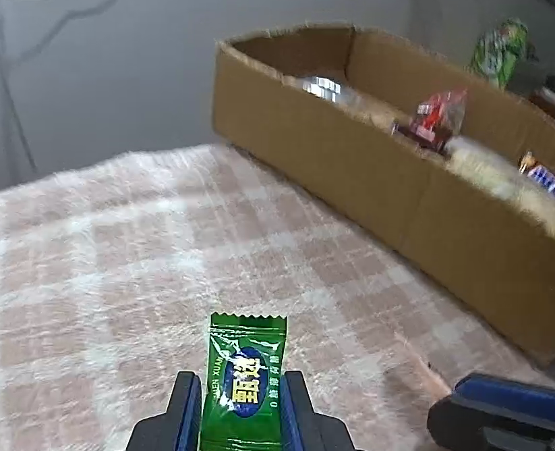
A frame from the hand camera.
I want to know how far the spot at (524, 111) is from the camera. -> Somewhere near 27.2 centimetres.
dist the spot at (278, 320) to the green packet located at (501, 52)? -> 97.4 centimetres
Assess if the green packet located at (501, 52) is at a larger distance from the camera than the green wrapped candy located at (245, 389). Answer yes or no. -> yes
distance camera the spot at (288, 202) -> Approximately 23.1 centimetres.
how far apart the checked pink cloth located at (12, 302) and the green wrapped candy located at (245, 389) -> The distance is about 11.6 centimetres.
Can you tell if the spot at (418, 60) is closer to the camera than the checked pink cloth located at (12, 302)? Answer yes or no. -> no
Next: the spot at (278, 320) or the spot at (268, 269), which is closer to the camera? -> The spot at (278, 320), I think.
What depth would a depth sensor at the camera report for the spot at (11, 374)? -> Maybe 13.0 centimetres.
